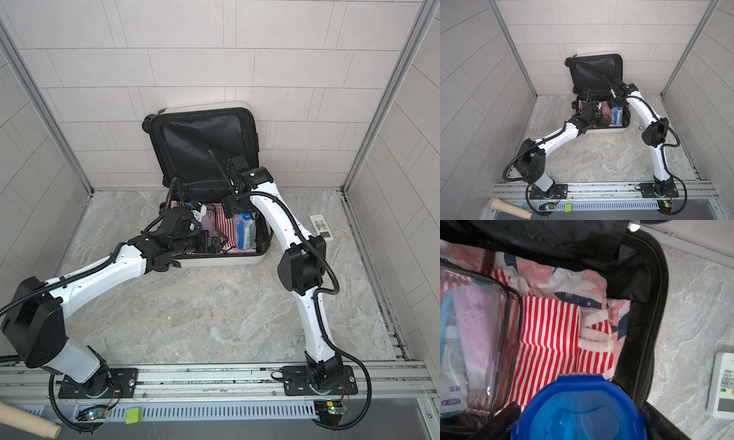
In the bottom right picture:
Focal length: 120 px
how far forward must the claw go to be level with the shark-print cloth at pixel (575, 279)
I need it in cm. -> 13.3 centimetres
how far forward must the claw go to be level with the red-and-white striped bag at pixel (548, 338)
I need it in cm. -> 9.1 centimetres
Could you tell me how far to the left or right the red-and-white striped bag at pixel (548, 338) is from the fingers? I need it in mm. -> 38 millimetres left
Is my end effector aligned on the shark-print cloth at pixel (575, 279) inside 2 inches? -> no
